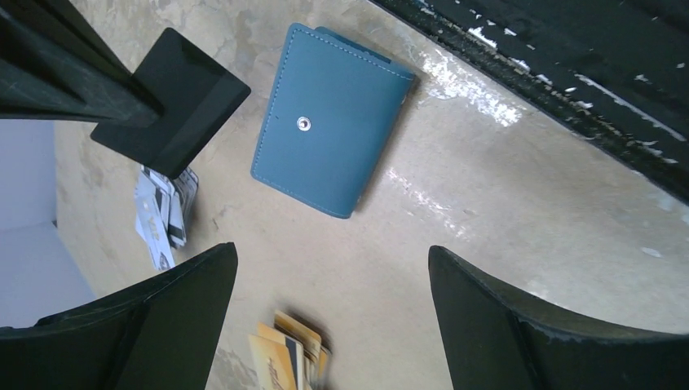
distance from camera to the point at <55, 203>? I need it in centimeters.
74 cm
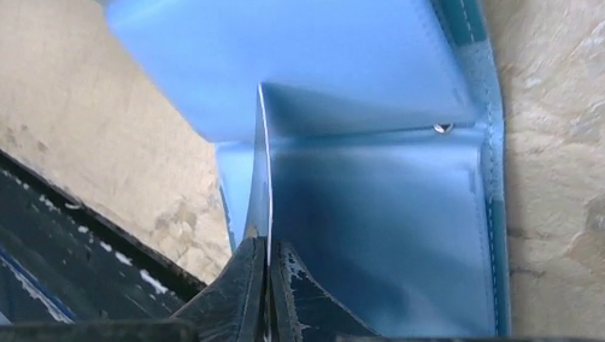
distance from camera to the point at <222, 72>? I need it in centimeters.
15 cm
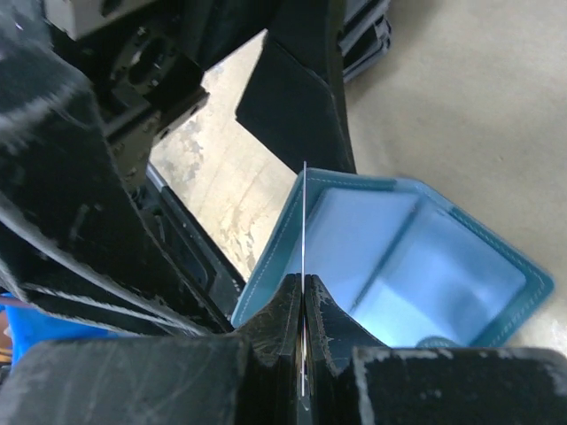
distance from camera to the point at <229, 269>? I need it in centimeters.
35 cm
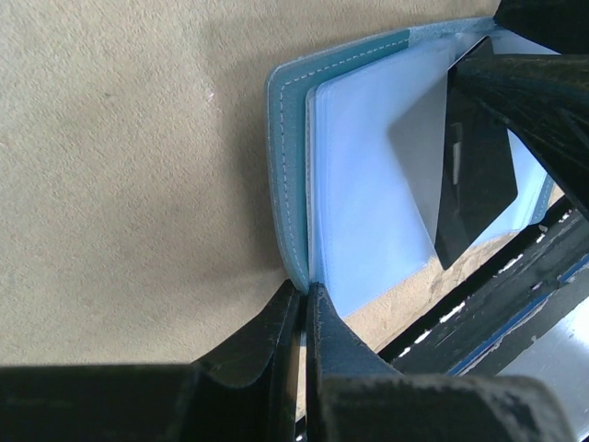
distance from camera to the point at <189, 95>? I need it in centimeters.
11 cm
